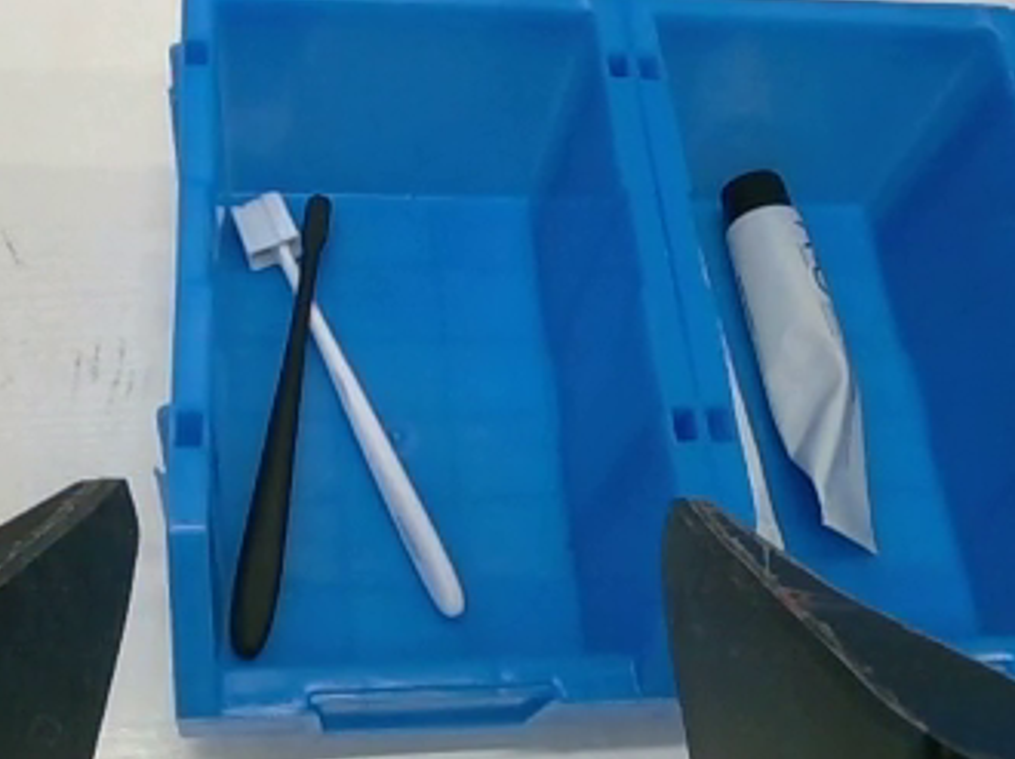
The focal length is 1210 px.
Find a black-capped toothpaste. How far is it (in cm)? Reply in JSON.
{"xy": [801, 364], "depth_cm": 45.6}
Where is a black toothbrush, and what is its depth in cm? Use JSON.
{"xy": [281, 437], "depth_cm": 42.8}
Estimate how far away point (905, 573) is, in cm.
44.9
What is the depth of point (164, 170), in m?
0.50
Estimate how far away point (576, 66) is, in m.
0.43
